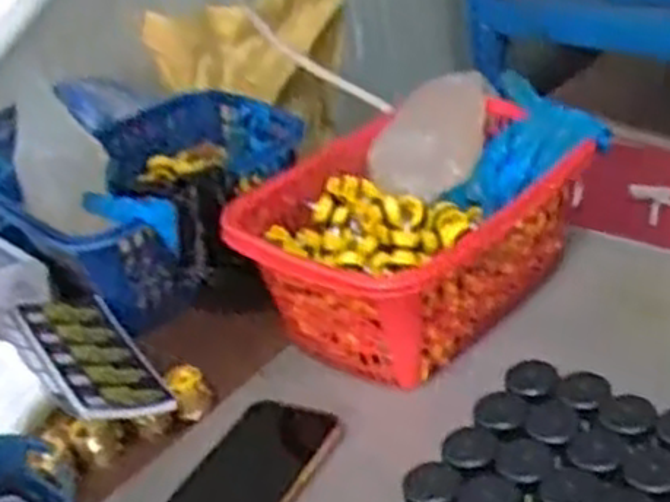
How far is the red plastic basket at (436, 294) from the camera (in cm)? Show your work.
Edges: (221, 238), (567, 238)
Actual size ≈ 27.5 cm
Size in the image = 567 − 221 = 346 px
Focal length ≈ 1010 px
Depth = focal length × actual size / size in the image = 1010 × 27.5 / 346 = 80.3 cm
